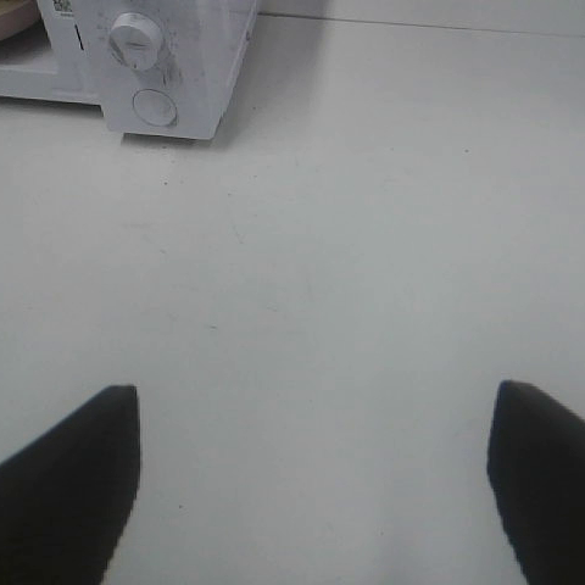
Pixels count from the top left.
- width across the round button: 3.6 cm
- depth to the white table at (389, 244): 47.6 cm
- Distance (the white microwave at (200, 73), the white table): 19.8 cm
